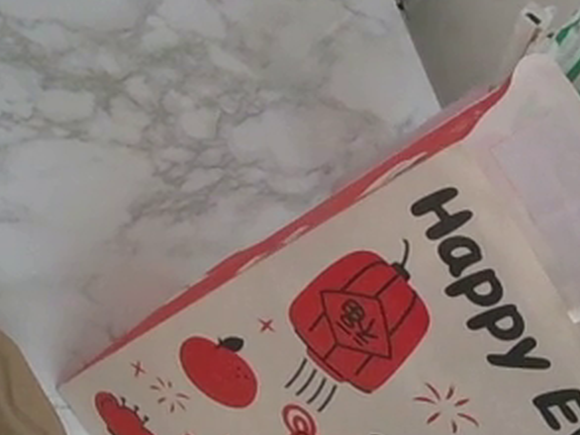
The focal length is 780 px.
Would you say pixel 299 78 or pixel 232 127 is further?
pixel 299 78

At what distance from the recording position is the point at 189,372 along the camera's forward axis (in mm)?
342

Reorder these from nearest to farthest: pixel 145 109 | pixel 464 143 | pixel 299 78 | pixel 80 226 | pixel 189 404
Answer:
pixel 464 143 → pixel 189 404 → pixel 80 226 → pixel 145 109 → pixel 299 78

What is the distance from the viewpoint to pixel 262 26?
2.090 feet

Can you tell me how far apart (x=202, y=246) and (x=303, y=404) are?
0.682ft

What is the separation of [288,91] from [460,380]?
0.397 metres

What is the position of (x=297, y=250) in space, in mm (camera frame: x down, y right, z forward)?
(12, 3, 281)

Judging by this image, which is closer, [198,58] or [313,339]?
[313,339]

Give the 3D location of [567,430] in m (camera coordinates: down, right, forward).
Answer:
(0.070, 0.091, 0.246)

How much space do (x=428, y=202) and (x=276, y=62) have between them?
1.336ft

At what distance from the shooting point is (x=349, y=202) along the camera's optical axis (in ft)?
0.875

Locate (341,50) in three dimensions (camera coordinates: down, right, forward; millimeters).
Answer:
(-149, 47, 694)

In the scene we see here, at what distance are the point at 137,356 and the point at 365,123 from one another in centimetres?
36.8

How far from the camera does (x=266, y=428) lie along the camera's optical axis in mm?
331

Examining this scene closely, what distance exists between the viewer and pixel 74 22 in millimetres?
517

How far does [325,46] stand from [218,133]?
0.176 metres

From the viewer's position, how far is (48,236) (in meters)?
0.440

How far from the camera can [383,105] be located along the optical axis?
69.8 centimetres

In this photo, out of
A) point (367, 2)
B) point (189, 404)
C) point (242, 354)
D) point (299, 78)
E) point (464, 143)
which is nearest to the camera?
point (464, 143)

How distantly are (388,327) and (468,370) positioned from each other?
0.031m

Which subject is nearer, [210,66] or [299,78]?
[210,66]

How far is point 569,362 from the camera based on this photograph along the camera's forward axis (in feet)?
0.771

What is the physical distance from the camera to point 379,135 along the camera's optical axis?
2.211ft
